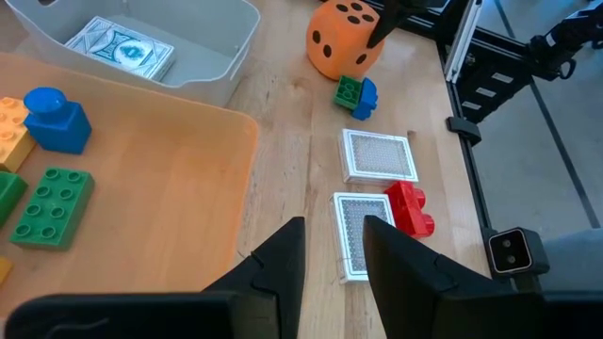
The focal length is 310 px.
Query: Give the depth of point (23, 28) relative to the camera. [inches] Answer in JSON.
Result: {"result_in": 13.1}
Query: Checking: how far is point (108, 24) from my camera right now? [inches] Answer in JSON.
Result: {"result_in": 13.4}
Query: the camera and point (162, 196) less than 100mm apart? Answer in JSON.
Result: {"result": false}
